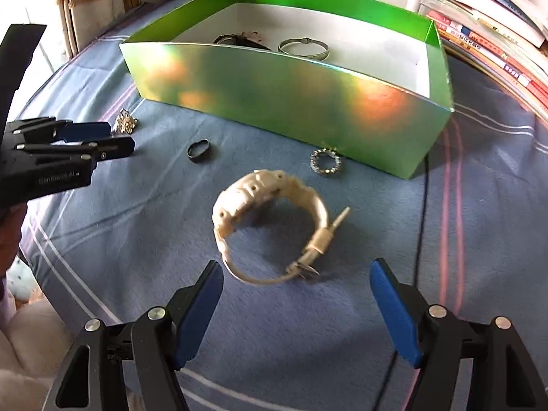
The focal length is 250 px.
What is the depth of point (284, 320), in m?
0.128
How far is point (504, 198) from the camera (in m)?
0.173
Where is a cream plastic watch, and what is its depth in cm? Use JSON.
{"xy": [258, 187], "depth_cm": 12.3}
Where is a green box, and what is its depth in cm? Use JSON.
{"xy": [378, 102], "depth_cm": 12.9}
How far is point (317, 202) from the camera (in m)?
0.141
